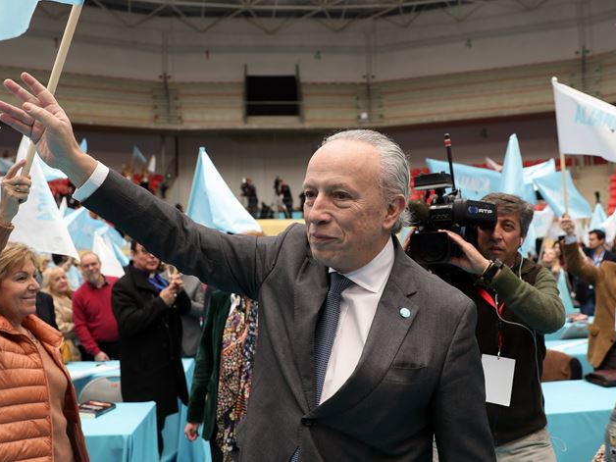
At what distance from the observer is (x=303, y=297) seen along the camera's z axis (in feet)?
4.39

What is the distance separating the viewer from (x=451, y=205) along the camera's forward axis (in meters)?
1.95

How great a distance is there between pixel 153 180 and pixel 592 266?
1676 centimetres

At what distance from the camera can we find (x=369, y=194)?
1297mm

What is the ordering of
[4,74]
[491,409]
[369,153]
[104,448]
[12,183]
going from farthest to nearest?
[4,74]
[104,448]
[491,409]
[12,183]
[369,153]

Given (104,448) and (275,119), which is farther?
(275,119)

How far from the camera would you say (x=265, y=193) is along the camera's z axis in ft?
69.9

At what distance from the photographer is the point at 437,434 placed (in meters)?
1.29

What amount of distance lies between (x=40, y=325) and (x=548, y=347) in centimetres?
423

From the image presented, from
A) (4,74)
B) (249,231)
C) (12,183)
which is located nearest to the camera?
(12,183)

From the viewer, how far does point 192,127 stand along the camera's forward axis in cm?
1985

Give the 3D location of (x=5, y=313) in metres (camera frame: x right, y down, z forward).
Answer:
(-1.08, 0.29, 2.35)

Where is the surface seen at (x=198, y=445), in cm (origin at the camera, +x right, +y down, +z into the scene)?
(-70, 138, 422)

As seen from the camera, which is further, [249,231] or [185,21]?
[185,21]

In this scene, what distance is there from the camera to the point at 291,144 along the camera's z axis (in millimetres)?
21459

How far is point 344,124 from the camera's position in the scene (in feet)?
67.1

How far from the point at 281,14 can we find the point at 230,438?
758 inches

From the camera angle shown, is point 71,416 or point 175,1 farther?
point 175,1

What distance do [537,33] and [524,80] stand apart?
154cm

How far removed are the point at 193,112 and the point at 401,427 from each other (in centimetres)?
1980

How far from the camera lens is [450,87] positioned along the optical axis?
2026 centimetres

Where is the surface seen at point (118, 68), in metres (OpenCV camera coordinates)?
(-5.79, -4.97, 20.02)

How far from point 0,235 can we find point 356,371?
1230 mm
